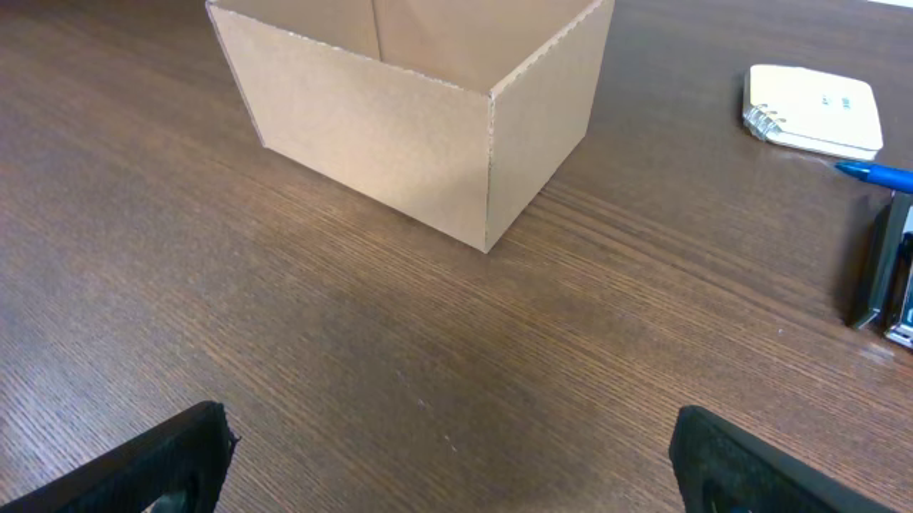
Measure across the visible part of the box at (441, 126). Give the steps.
Physical span ~ 22.9 cm
Opposite edges: (254, 126), (587, 126)
Apparent span = 587 - 254 = 333 px
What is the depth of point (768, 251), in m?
0.26
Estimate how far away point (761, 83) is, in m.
0.34
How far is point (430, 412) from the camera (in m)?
0.21
